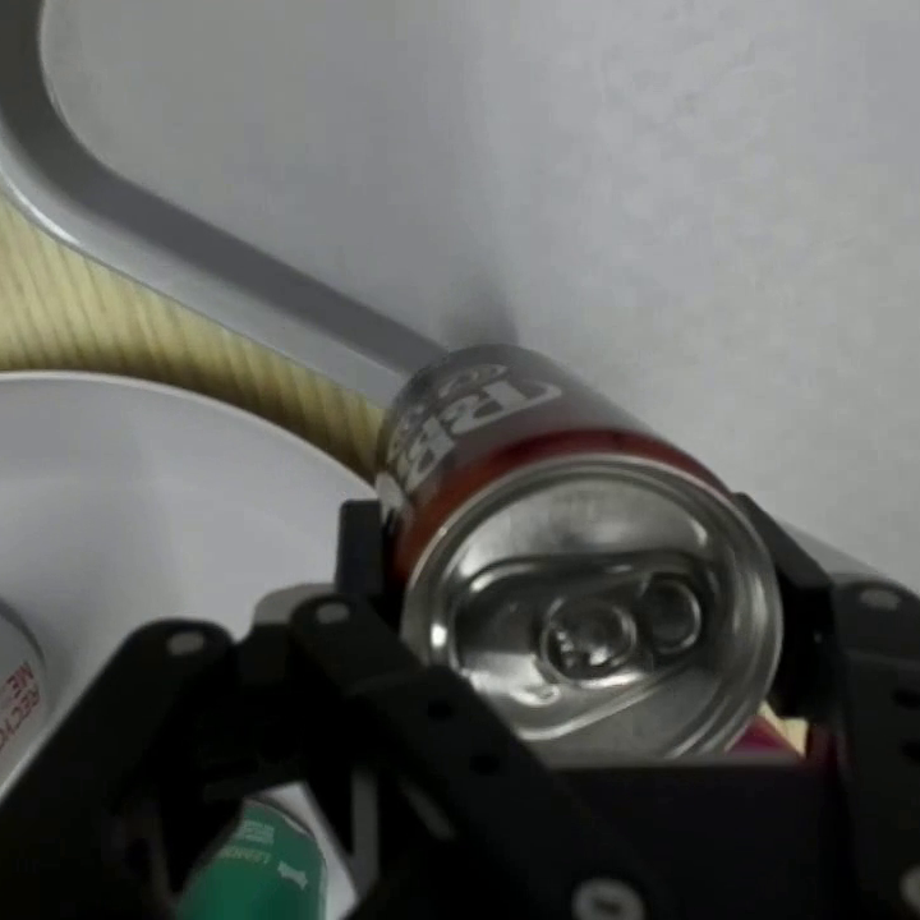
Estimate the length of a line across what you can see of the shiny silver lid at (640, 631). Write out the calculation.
True span ~ 5.0 cm
Opposite edges: (476, 495), (749, 721)
Span in pixels = sqrt((749 - 476)**2 + (721 - 495)**2) = 354 px
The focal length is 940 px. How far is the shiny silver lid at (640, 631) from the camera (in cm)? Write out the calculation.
Distance = focal length * true span / span in pixels = 940 * 5.0 / 354 = 13.3 cm
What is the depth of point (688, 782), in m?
0.096
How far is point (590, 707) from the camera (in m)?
0.136
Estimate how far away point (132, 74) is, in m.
0.245
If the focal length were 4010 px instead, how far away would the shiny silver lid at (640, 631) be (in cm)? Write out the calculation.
Distance = focal length * true span / span in pixels = 4010 * 5.0 / 354 = 56.6 cm
